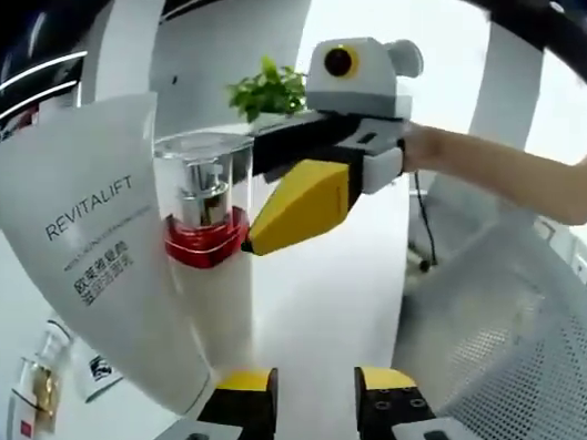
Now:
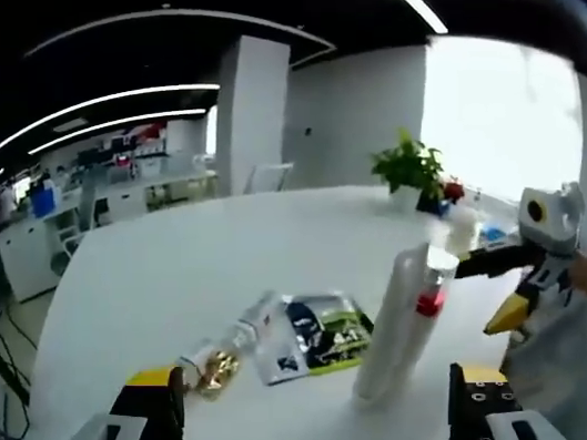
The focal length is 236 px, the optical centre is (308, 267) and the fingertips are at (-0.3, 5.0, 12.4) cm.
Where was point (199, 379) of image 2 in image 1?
[35, 411]
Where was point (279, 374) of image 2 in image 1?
[94, 383]
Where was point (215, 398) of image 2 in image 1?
[53, 429]
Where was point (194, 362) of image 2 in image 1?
[20, 393]
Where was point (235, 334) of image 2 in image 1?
[45, 342]
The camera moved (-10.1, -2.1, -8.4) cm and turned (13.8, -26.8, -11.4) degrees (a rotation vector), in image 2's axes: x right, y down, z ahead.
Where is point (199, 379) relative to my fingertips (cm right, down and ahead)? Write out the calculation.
Same point in image 1: (35, 411)
Lens distortion: too large to triangulate
Estimated depth ≈ 22.4 cm
Right of the camera ≈ -12.4 cm
Down from the camera ≈ 12.7 cm
From the fingertips = (right, down, depth) - fingertips = (-12.4, 12.7, 22.4) - (-0.3, 5.0, 12.4) = (-12.1, 7.7, 10.0) cm
Would the fingertips close on that exact spot? no
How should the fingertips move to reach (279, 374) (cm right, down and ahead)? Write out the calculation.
Same point in image 1: (94, 383)
Lens distortion: too large to triangulate
Estimated depth ≈ 25.5 cm
Right of the camera ≈ -3.4 cm
Down from the camera ≈ 12.5 cm
From the fingertips = (right, down, depth) - fingertips = (-3.4, 12.5, 25.5) - (-0.3, 5.0, 12.4) = (-3.1, 7.5, 13.1) cm
Would the fingertips close on that exact spot? no
